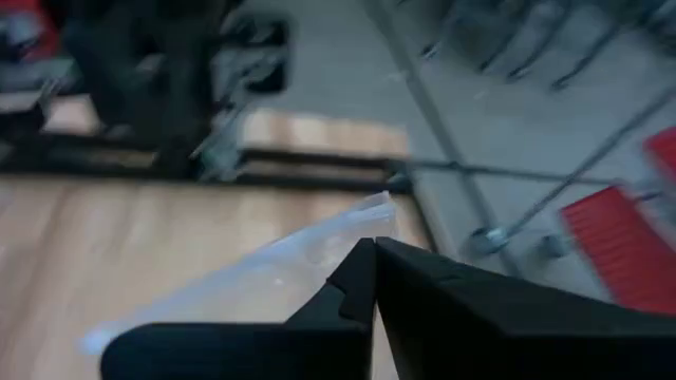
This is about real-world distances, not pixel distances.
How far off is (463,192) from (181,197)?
1591 mm

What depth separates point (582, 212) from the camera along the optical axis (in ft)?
3.844

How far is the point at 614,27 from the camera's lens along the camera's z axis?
2909 mm

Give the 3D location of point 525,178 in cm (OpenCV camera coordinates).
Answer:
(111.8, -8.1, 204.8)

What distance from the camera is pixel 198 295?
38.5 cm

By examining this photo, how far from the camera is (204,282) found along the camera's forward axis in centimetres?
39.6

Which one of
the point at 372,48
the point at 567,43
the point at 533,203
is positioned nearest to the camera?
the point at 533,203

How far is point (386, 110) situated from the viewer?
214.3cm

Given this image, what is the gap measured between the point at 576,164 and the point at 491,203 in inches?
39.35

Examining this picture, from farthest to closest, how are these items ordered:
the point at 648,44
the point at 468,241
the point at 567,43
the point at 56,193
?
the point at 648,44 > the point at 567,43 > the point at 468,241 > the point at 56,193

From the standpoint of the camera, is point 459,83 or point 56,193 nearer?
point 56,193

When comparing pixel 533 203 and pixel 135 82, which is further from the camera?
pixel 533 203

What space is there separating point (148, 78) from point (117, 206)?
301 millimetres

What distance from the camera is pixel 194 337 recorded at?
35 millimetres

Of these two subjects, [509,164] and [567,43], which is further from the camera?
[567,43]

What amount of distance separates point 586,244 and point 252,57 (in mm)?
1286

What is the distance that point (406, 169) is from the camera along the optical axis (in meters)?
0.601

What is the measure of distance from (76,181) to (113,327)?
0.683 feet

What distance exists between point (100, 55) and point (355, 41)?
2712 millimetres

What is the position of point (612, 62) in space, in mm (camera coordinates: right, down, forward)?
(3283, -1561, 4083)

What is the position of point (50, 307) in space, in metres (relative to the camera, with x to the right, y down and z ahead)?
(-0.288, 0.115, 0.338)

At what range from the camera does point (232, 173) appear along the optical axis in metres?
0.492

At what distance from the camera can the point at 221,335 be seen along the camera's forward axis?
0.035m
